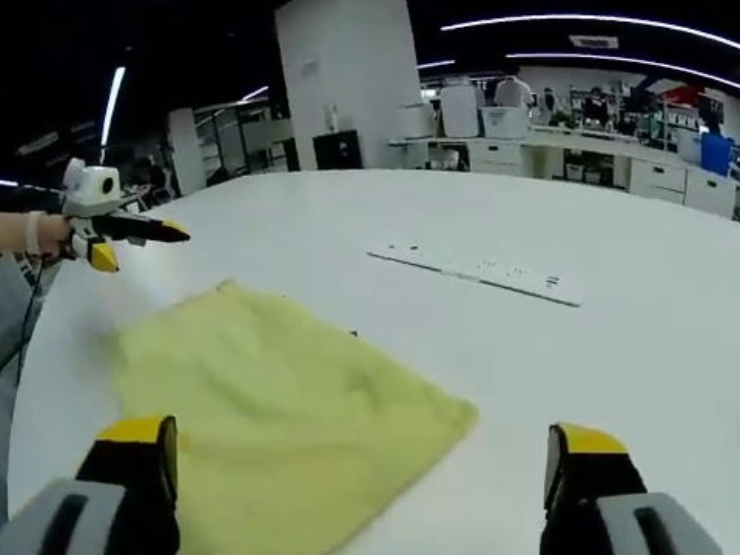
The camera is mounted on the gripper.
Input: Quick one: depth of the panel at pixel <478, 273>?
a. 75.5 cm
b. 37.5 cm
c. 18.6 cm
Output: b.
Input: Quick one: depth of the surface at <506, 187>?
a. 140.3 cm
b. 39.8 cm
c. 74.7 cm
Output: c.
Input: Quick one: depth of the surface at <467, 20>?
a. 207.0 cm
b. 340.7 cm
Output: b.
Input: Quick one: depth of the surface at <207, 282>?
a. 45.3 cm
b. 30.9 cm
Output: a.
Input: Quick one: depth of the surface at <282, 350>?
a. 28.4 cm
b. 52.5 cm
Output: a.
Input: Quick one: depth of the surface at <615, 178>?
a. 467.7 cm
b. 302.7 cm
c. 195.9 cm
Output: b.
